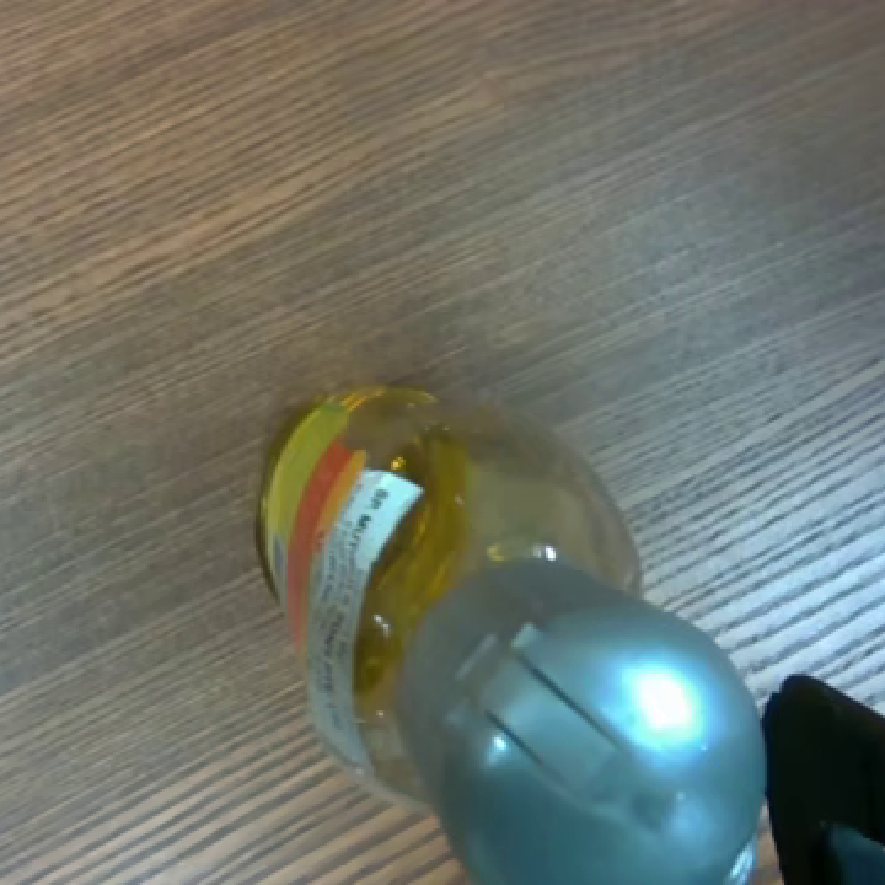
<question>Before approaching the bottle located at (529, 704), how far must I move horizontally and vertically to be lined up?</question>
<answer>16 mm to the right; 23 mm up</answer>
<question>How far does the camera sit from the bottle located at (529, 704)?</question>
<answer>About 67 mm</answer>
